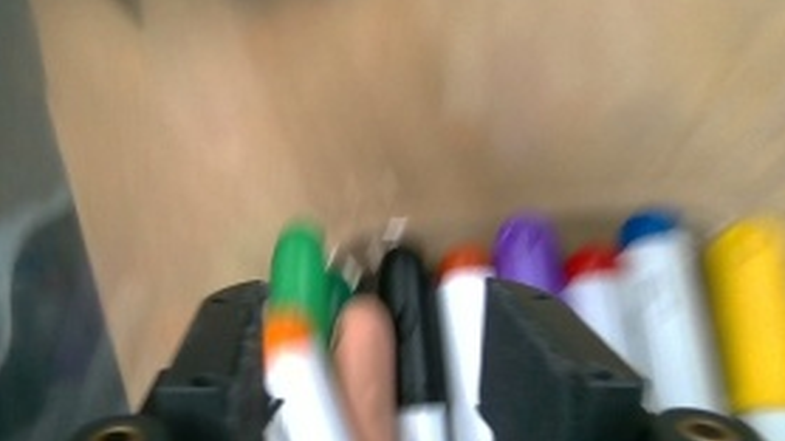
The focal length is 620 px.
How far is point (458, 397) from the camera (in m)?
0.154
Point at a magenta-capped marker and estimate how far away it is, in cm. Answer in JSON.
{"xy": [526, 238], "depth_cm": 16.1}
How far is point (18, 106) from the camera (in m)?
0.248
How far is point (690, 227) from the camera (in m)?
0.169
